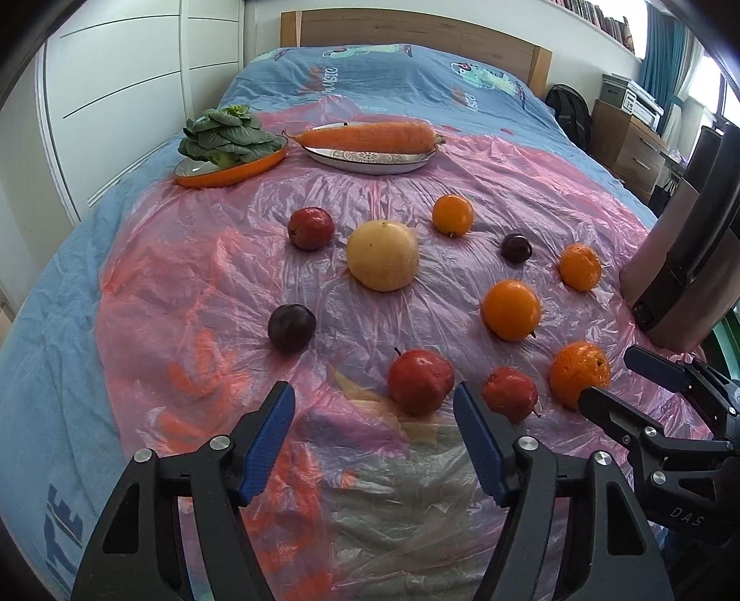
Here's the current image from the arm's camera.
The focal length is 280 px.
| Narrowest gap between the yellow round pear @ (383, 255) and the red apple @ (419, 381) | 2.2 inches |
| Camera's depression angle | 49 degrees |
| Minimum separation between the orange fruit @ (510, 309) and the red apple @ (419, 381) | 2.0 inches |
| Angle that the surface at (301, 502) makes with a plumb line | 90 degrees |
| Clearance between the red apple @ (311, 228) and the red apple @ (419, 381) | 4.3 inches |
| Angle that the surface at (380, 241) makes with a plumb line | 59 degrees |
